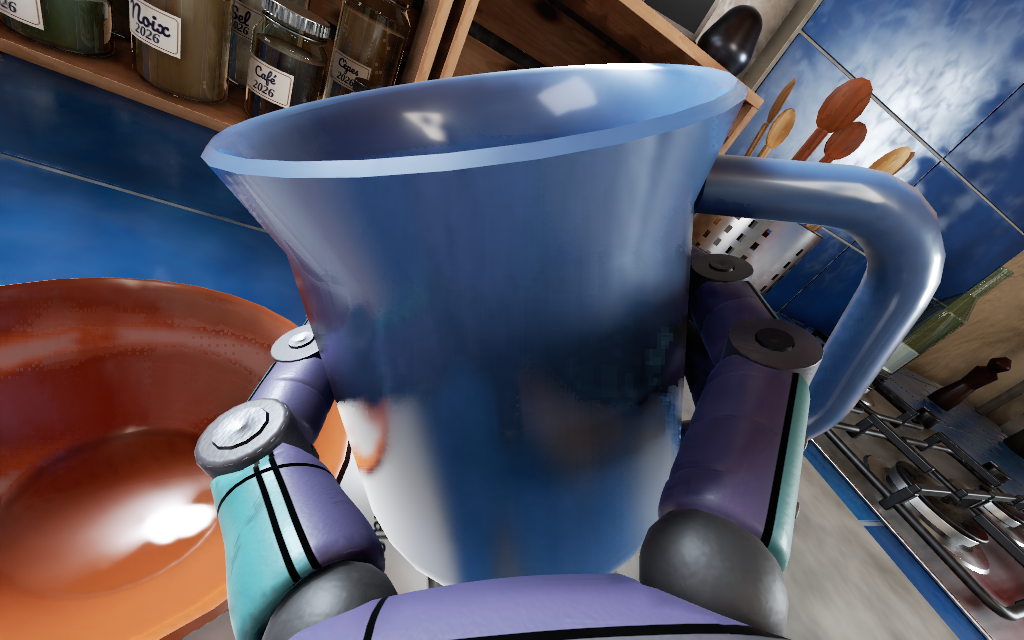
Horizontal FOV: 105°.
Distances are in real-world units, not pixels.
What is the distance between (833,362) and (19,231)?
35.4 cm

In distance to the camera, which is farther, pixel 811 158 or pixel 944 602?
pixel 811 158

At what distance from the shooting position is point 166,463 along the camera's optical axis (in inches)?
5.61

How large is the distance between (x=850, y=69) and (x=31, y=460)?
39.89 inches

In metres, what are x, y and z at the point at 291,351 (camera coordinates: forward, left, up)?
(0.077, 0.043, -0.006)

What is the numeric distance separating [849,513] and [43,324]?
0.532 meters

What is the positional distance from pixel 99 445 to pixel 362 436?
13.8 centimetres

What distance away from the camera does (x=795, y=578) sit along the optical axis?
0.254 meters

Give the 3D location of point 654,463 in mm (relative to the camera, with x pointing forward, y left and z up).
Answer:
(75, -27, -27)

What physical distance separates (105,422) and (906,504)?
2.291 feet

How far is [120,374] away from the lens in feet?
0.467

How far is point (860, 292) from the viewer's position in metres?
0.074

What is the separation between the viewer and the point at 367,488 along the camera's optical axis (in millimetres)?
87

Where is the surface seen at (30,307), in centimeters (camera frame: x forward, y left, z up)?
(12.1, 14.9, 0.4)

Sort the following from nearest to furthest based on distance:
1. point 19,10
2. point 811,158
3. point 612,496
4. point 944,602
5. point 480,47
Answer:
point 612,496
point 19,10
point 944,602
point 480,47
point 811,158

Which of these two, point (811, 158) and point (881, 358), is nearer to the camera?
point (881, 358)

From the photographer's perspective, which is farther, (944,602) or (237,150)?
(944,602)

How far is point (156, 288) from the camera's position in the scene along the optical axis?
142 millimetres

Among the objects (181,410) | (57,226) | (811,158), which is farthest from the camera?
(811,158)

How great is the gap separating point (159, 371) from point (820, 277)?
46.53 inches

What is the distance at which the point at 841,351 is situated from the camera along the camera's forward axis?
0.079 meters

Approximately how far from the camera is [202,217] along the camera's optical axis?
28.0cm

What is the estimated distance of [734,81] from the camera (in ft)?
0.169
